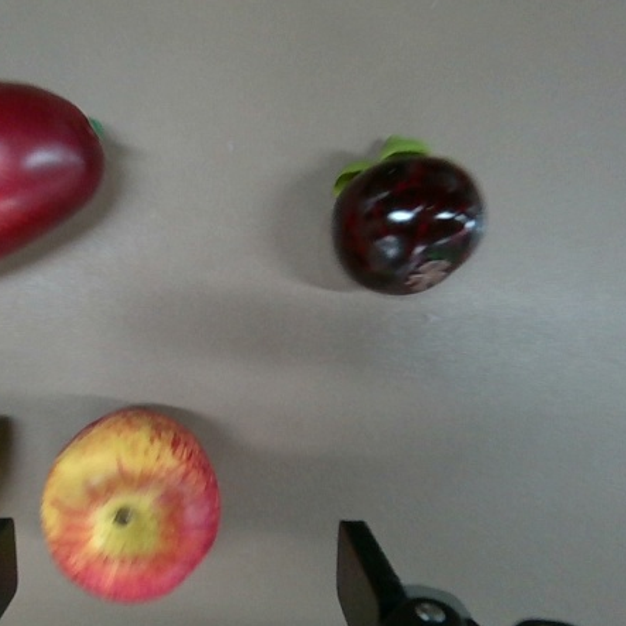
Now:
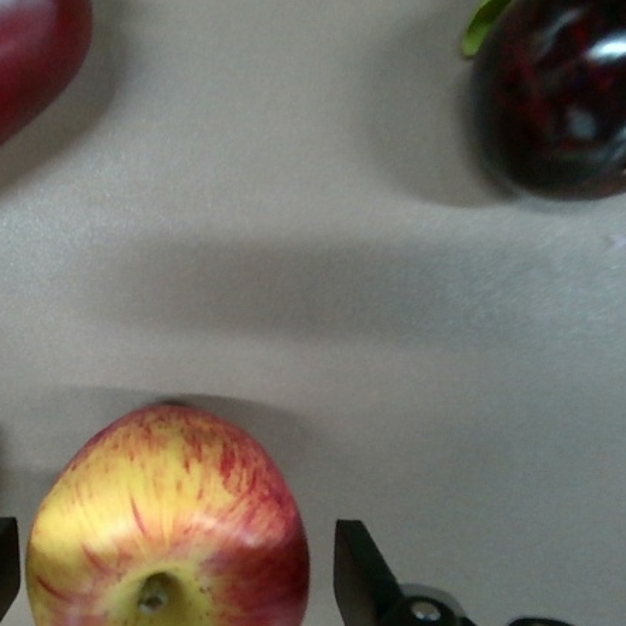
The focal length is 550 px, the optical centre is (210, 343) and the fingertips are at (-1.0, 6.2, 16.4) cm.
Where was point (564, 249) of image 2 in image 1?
[398, 321]
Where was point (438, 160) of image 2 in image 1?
[319, 259]
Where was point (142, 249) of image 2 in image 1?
[124, 305]
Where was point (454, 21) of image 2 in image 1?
[329, 177]
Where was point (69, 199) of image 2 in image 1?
[78, 270]
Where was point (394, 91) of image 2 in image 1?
[293, 215]
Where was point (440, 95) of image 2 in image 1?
[320, 219]
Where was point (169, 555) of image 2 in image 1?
[135, 492]
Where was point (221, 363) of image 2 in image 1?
[173, 383]
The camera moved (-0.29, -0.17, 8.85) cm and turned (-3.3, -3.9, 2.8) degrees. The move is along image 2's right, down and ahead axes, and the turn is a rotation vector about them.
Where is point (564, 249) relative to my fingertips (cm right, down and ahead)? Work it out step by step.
Same point in image 1: (398, 321)
Lens distortion: small
Without the rotation = (398, 321) rotated by (3.3, 3.9, -2.8) degrees = (440, 278)
Shift in x = 440 - 564 = -124 px
Pixels from centre = 440 - 210 = 230 px
Depth = (focal length * move right - pixels from centre * move ahead) / shift = (550 * (-0.29) - 230 * 8.85) / (-124) = (-159.5 - 2035.5) / (-124) = -2195 / (-124) = 17.7 cm
Right of the camera = (x - centre x) * depth / focal length = (564 - 210) * 17.7 / 550 = 11.4 cm
Down from the camera = (y - centre y) * depth / focal length = (249 - 343) * 17.7 / 550 = -3.0 cm
Offset = (right, down, depth) - fingertips = (11.4, -3.0, 17.7) - (-1.0, 6.2, 16.4) = (12.4, -9.2, 1.3) cm
Would the fingertips close on that exact spot? no
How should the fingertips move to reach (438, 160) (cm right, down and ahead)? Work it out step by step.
Same point in image 1: (319, 259)
Lens distortion: small
Without the rotation = (319, 259) rotated by (3.3, 3.9, -2.8) degrees = (355, 218)
Shift in x = 355 - 438 = -83 px
Pixels from centre = 355 - 210 = 145 px
Depth = (focal length * move right - pixels from centre * move ahead) / shift = (550 * (-0.29) - 145 * 8.85) / (-83) = (-159.5 - 1283.25) / (-83) = -1442.75 / (-83) = 17.4 cm
Right of the camera = (x - centre x) * depth / focal length = (438 - 210) * 17.4 / 550 = 7.2 cm
Down from the camera = (y - centre y) * depth / focal length = (160 - 343) * 17.4 / 550 = -5.8 cm
Offset = (right, down, depth) - fingertips = (7.2, -5.8, 17.4) - (-1.0, 6.2, 16.4) = (8.2, -12.0, 1.0) cm
Would the fingertips close on that exact spot? no
